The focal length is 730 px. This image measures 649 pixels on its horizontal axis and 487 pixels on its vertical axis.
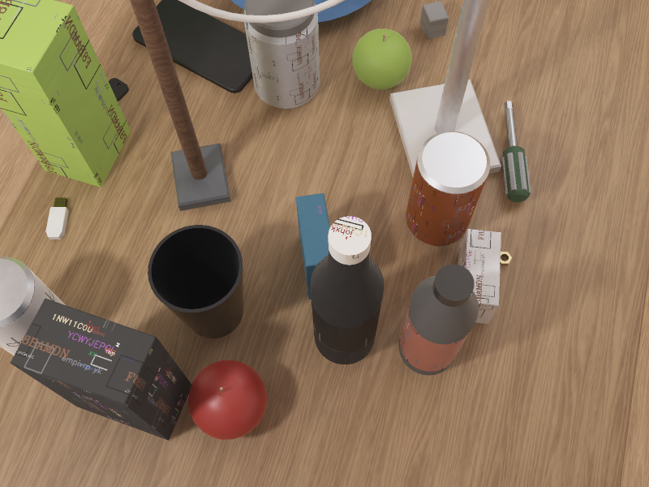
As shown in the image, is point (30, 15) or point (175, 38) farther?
point (175, 38)

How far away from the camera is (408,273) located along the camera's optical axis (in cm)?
74.2

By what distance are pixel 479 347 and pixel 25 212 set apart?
49.4cm

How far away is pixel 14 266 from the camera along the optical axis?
2.022ft

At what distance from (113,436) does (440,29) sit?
57.4 centimetres

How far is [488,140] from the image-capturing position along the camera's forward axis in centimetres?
78.9

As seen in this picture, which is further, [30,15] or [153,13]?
[30,15]

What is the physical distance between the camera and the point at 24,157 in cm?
161.0

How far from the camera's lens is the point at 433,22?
0.839 meters

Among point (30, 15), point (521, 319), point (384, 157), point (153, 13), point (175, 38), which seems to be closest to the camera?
point (153, 13)

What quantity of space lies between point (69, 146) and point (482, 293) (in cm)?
42.5

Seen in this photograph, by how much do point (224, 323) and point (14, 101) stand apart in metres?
0.280

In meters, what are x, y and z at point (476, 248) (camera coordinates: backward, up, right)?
(-0.694, -0.005, 0.145)

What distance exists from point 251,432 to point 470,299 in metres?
0.248

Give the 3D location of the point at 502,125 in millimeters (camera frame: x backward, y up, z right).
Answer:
(-815, 132, 200)

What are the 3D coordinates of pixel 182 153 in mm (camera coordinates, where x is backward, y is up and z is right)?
(-786, 97, -153)

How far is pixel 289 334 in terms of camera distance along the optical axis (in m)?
0.716

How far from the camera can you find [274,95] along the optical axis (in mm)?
800

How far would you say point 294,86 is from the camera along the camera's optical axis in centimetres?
78.5

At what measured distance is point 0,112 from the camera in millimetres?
1661

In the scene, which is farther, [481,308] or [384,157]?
[384,157]

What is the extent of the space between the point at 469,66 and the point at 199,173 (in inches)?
11.53

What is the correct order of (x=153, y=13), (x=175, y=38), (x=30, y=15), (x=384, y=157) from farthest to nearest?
(x=175, y=38) → (x=384, y=157) → (x=30, y=15) → (x=153, y=13)
